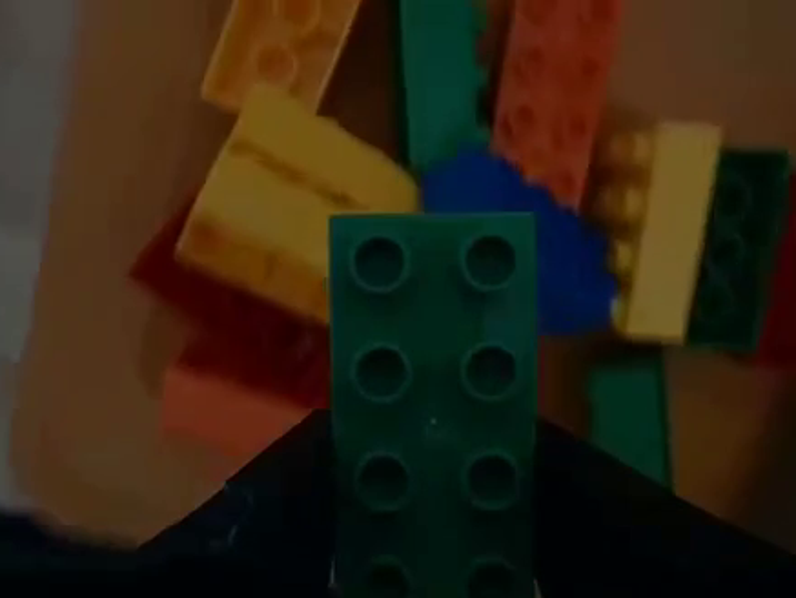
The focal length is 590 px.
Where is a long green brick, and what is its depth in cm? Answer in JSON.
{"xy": [428, 135], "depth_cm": 16.6}
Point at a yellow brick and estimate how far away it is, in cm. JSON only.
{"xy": [654, 155], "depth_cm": 17.5}
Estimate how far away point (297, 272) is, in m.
0.159
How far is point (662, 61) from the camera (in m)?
0.196
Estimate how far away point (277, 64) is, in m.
0.171
